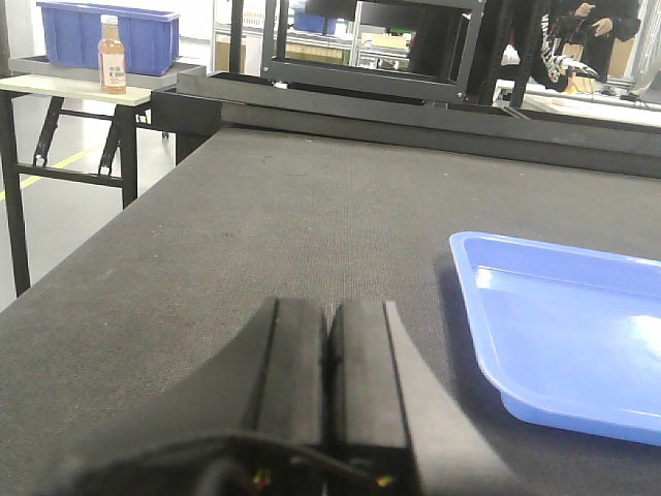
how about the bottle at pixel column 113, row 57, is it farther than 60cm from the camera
Yes

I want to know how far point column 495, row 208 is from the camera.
Roughly 70.2cm

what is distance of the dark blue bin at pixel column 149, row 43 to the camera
Roughly 133.4cm

